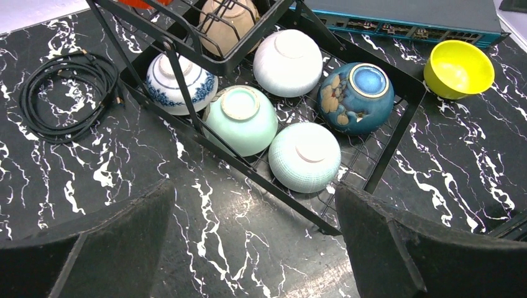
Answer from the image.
**Question:** How far back from the lens is the yellow bowl located at (458,67)?
**Answer:** 20 in

**Question:** How far does the blue-and-white bowl located at (202,81) lie from the point of view of this shot?
**Answer:** 16 in

**Question:** Judging by the image, how wide do you think the yellow bowl located at (458,67) is?
**Answer:** 5 in

**Question:** I need the actual distance from the blue-and-white bowl located at (202,81) to the beige bowl located at (237,15), not the on-screen one.
**Answer:** 5 in

